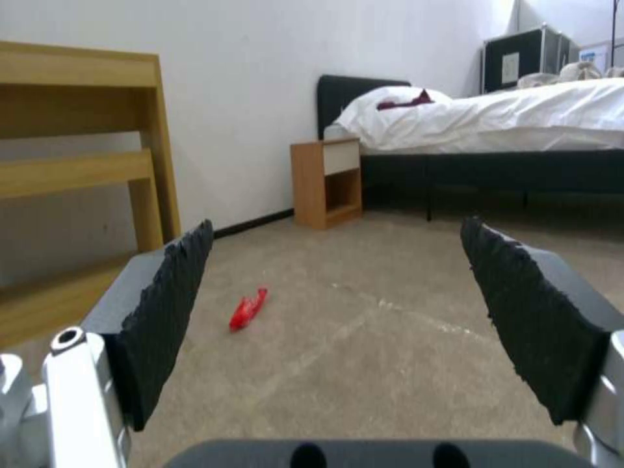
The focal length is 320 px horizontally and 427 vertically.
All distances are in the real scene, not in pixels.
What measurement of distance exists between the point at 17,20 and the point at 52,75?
0.503m

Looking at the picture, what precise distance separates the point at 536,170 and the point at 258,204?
1717 mm

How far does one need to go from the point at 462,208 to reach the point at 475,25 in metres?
3.397

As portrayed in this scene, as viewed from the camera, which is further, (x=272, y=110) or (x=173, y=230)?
(x=272, y=110)

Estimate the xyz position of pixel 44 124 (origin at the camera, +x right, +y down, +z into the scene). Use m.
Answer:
(-1.223, -0.386, 1.445)

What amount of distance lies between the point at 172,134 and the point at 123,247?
0.567 m

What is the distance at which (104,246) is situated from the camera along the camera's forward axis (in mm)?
1738

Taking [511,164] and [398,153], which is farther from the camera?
[398,153]

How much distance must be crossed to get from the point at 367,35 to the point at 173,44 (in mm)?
1844

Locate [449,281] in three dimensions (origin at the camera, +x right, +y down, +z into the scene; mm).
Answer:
(548, 133, 1265)

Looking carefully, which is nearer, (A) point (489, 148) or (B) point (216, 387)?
(B) point (216, 387)

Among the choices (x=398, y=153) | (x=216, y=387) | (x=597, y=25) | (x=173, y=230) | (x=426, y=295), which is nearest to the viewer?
(x=216, y=387)

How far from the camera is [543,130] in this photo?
151.8cm

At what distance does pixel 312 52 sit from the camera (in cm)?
257.9

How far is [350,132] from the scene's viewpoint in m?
2.358

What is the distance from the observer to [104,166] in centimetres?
132.1

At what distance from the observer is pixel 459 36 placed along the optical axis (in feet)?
13.727

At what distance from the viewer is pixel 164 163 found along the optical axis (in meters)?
1.457

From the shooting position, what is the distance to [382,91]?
8.198 ft

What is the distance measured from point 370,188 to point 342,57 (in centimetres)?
93.6

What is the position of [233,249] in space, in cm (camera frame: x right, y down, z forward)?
(-47.9, 6.0, 192.8)

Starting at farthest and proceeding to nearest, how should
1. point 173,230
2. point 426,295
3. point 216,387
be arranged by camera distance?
point 173,230 → point 426,295 → point 216,387

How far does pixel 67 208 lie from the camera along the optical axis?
1.617 meters
